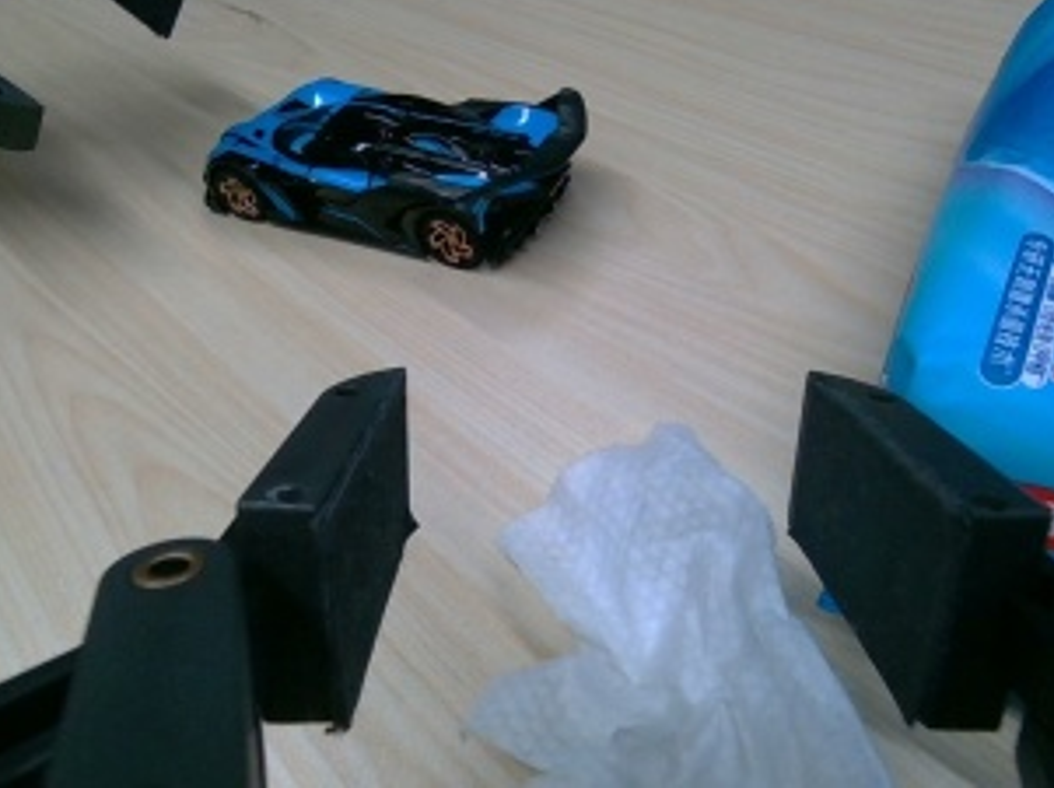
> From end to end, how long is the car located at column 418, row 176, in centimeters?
13.0
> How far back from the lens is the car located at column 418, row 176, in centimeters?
24.7
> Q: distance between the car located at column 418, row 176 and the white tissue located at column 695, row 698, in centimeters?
17.8
